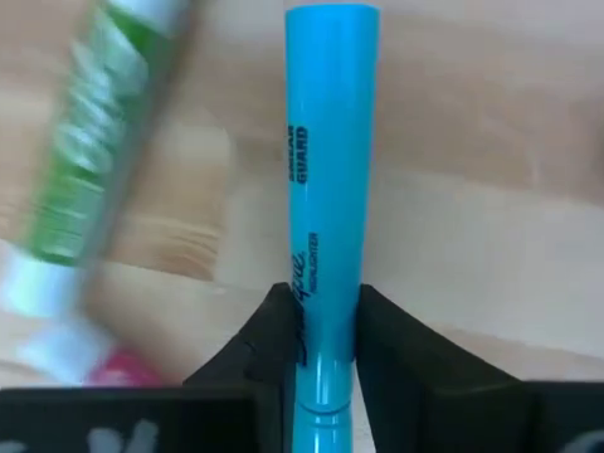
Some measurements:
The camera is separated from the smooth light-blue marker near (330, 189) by 73 mm.
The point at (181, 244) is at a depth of 108 mm.
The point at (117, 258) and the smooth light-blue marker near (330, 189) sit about 69 mm from each other.
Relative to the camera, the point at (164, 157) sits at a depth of 102 mm.
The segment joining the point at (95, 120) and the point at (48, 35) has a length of 30 mm.
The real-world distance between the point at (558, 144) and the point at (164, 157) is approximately 93 mm.
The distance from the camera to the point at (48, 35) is 95 mm.
